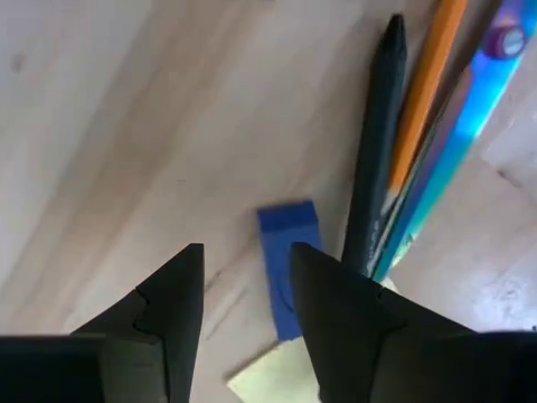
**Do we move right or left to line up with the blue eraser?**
right

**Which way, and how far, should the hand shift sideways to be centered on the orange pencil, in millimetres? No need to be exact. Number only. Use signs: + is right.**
55

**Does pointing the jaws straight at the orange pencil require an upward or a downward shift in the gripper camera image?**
up

